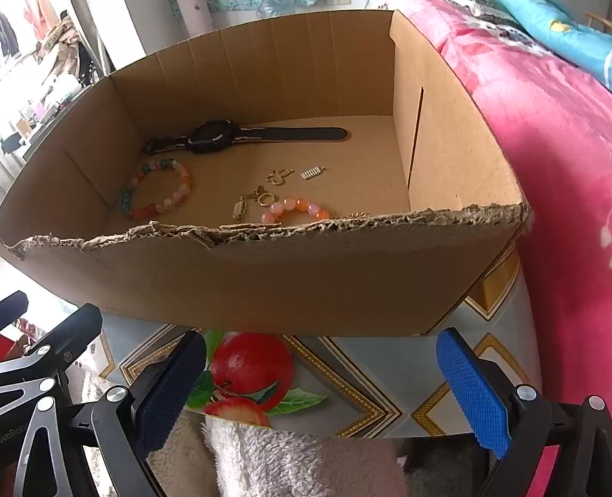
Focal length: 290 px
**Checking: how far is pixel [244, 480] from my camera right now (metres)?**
About 0.135 m.

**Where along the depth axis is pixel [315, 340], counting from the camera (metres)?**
About 0.159 m.

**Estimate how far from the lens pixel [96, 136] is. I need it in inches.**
About 8.7 in.

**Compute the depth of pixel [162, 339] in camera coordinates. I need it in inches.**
About 6.8 in.

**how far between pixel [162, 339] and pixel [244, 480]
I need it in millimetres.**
About 110 mm.

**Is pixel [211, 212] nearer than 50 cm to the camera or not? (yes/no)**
Yes.

